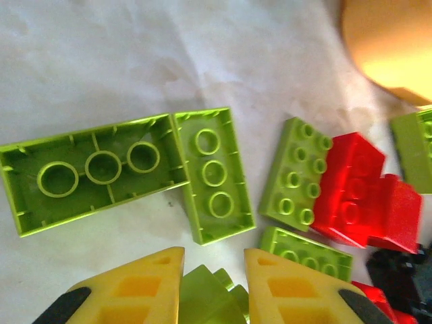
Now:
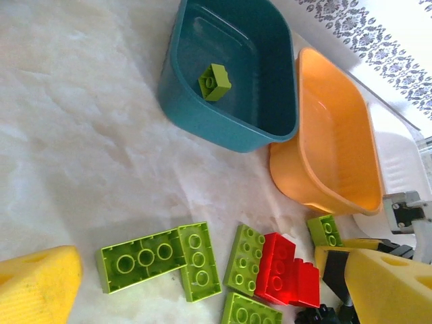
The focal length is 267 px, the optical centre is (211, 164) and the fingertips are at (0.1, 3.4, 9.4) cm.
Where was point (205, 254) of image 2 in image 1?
[227, 165]
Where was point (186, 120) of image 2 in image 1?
out of view
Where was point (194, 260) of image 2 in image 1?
[207, 174]
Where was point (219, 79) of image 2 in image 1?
out of view
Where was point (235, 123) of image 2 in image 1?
out of view
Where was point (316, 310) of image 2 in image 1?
[403, 253]
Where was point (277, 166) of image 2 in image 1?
[357, 25]
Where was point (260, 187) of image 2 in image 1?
[326, 60]
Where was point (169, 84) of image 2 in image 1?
out of view
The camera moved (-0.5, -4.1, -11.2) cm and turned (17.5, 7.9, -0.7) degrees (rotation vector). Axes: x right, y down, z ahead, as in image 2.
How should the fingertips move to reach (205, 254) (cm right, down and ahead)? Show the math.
In image 1: (227, 165)
Lens distortion: small
Without the rotation = (227, 165) rotated by (-17.5, -7.9, 0.7) degrees = (189, 249)
Parallax in x = 189 - 205 = -16 px
Pixels from centre = 189 - 211 = -22 px
Depth = (focal length * move right - pixels from centre * move ahead) / parallax = (267 * (-0.5) - (-22) * (-11.2)) / (-16) = (-133.5 - 246.4) / (-16) = -379.9 / (-16) = 23.7 cm
Right of the camera = (x - centre x) * depth / focal length = (205 - 211) * 23.7 / 267 = -0.5 cm
Down from the camera = (y - centre y) * depth / focal length = (254 - 164) * 23.7 / 267 = 8.0 cm
Offset = (right, down, depth) - fingertips = (-0.5, 8.0, 23.7) - (0.1, 3.4, 9.4) = (-0.6, 4.6, 14.3) cm
Between the fingers? no
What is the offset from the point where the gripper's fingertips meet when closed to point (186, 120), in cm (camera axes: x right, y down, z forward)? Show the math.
In image 1: out of view, so can't triangulate
Depth ≈ 27.0 cm
Right of the camera = (x - centre x) * depth / focal length = (186 - 211) * 27.0 / 267 = -2.5 cm
Down from the camera = (y - centre y) * depth / focal length = (120 - 164) * 27.0 / 267 = -4.4 cm
Offset = (right, down, depth) - fingertips = (-2.5, -4.4, 27.0) - (0.1, 3.4, 9.4) = (-2.6, -7.8, 17.6) cm
Between the fingers? no
